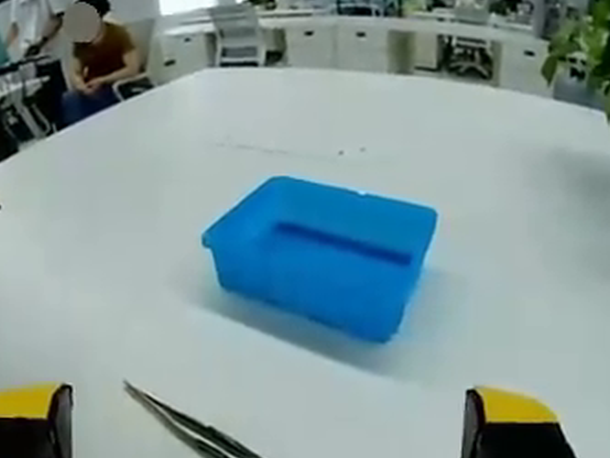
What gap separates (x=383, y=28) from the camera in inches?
88.01

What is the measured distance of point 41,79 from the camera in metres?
1.782

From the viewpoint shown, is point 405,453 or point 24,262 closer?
point 405,453

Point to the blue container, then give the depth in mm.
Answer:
(317, 251), 364 mm

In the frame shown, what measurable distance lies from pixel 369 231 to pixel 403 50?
276.9 centimetres

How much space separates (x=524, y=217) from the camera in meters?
0.402

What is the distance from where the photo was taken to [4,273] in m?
0.341

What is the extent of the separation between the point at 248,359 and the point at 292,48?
2.708m

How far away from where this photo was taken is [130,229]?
41.0 cm

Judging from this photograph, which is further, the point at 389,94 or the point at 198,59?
the point at 198,59

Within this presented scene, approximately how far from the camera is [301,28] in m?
2.474

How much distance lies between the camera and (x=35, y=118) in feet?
6.201

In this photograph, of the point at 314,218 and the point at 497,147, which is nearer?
the point at 314,218

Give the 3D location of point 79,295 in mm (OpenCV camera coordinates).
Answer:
(-210, 67, 318)

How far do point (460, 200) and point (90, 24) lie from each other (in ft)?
6.895

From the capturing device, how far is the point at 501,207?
0.418 metres

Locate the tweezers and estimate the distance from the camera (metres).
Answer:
(198, 433), 0.217 metres

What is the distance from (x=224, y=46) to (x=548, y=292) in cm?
301.0

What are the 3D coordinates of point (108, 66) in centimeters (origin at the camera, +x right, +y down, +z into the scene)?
(-112.4, -93.5, 189.4)
